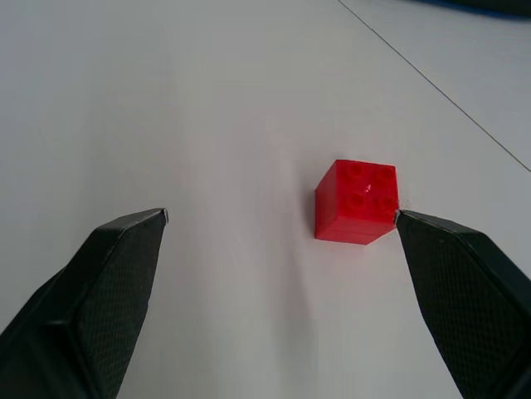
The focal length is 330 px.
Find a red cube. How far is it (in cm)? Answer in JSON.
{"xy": [357, 202], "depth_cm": 14.8}
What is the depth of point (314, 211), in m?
0.182
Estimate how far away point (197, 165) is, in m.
0.188
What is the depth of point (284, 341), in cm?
15.0
